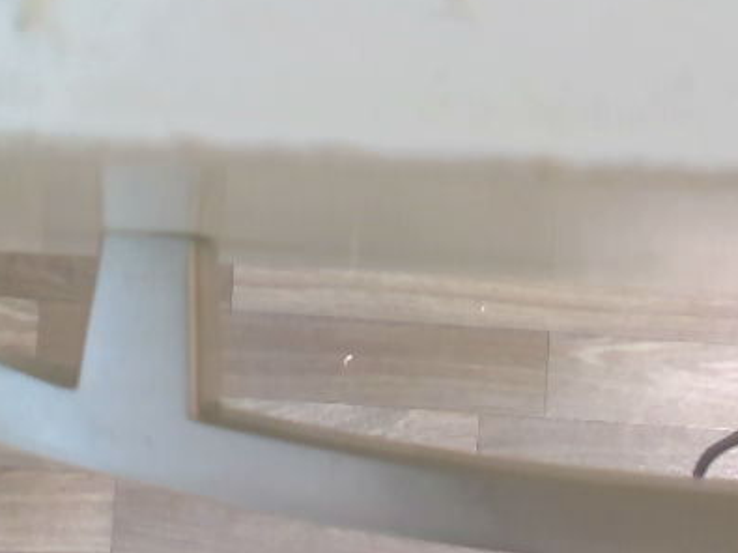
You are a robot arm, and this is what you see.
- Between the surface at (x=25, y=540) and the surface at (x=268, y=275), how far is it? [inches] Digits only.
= 10.9
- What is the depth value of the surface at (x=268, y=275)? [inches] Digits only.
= 34.5
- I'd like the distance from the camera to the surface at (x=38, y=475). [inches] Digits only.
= 34.9
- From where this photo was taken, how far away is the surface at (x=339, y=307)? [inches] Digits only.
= 34.3
